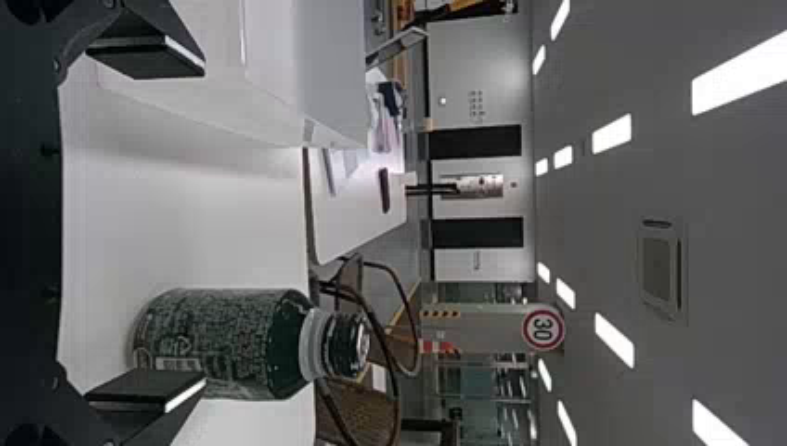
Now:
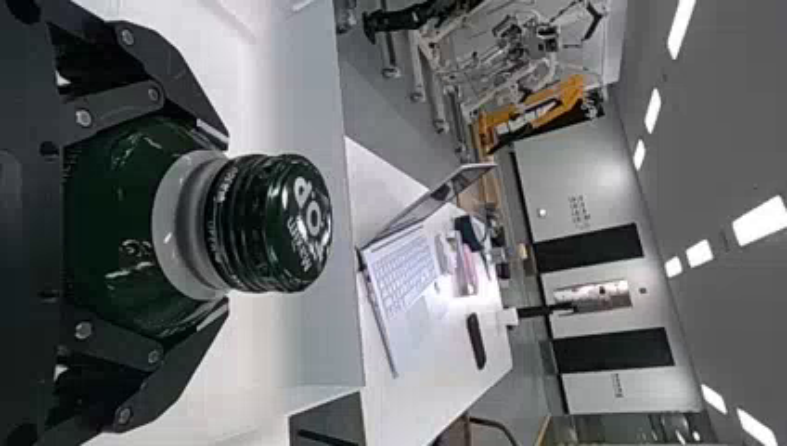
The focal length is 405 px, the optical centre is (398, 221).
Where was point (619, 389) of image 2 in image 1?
[477, 263]
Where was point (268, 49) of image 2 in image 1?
out of view
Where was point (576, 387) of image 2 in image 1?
[444, 260]
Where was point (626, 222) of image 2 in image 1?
[513, 122]
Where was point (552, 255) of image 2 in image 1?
[444, 144]
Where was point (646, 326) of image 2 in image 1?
[510, 214]
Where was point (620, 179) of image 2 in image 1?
[518, 81]
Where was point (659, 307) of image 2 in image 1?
[523, 200]
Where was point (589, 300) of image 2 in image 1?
[469, 188]
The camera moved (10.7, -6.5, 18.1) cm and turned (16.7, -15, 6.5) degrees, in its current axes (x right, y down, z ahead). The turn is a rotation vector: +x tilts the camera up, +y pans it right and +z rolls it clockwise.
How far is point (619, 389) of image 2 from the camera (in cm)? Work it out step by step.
Match in image 1: (477, 263)
Lens distortion: small
Without the rotation = (477, 263) rotated by (-16.7, 15, -6.5) degrees = (621, 383)
Disparity in y = 383 - 389 = -6 px, too small to triangulate
Depth by eye ~ 686.0 cm
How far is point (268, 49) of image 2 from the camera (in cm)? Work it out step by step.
Match in image 1: out of view, so can't triangulate
Depth by eye ~ 38.5 cm
